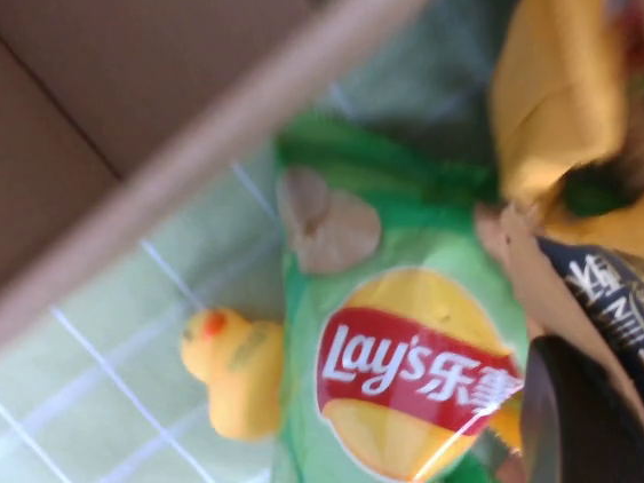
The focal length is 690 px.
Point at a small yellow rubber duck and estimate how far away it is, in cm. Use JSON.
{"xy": [235, 374], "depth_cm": 25.5}
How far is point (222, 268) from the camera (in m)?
0.284
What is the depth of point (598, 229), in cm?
21.9
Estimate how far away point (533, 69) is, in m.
0.198
